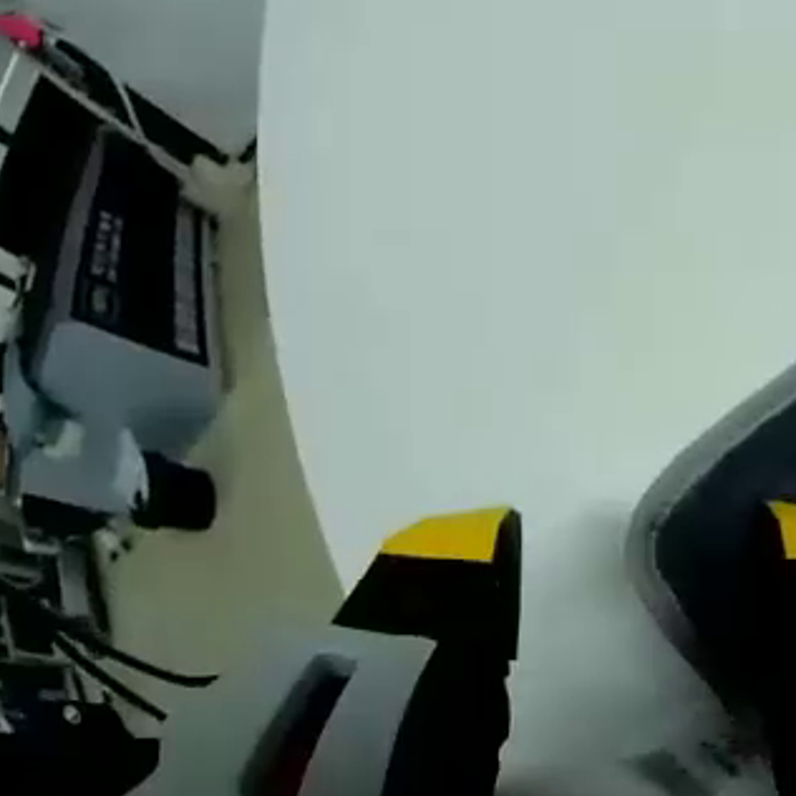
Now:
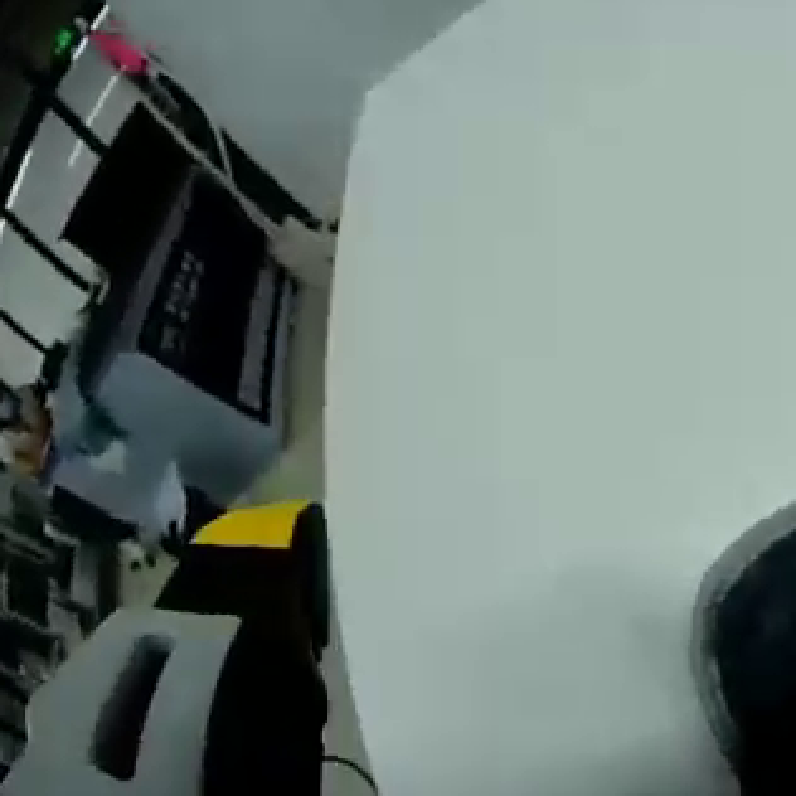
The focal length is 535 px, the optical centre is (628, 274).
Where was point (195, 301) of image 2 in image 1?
[119, 258]
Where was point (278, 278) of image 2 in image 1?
[195, 219]
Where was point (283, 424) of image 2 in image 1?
[222, 364]
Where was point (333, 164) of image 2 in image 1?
[241, 87]
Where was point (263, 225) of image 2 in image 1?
[174, 169]
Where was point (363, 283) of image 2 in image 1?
[291, 128]
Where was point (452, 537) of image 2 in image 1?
[399, 303]
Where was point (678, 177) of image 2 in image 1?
out of view
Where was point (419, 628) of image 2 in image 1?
[376, 408]
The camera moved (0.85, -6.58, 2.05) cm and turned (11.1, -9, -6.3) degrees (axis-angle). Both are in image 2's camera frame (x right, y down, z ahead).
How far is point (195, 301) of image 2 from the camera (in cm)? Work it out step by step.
In image 1: (119, 258)
Lens distortion: too large to triangulate
Estimated depth ≈ 140.3 cm
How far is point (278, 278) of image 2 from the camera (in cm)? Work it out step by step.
In image 1: (195, 219)
Lens distortion: too large to triangulate
Estimated depth ≈ 191.0 cm
